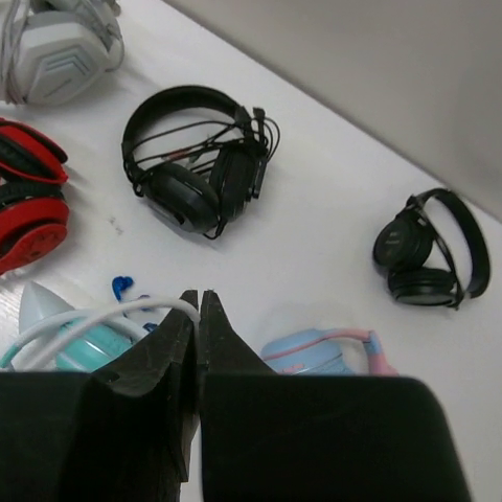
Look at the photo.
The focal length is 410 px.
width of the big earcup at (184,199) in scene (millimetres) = 58
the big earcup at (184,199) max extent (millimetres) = 89
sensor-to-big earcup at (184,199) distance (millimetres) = 423
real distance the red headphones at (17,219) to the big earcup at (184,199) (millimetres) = 159
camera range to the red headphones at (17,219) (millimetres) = 369
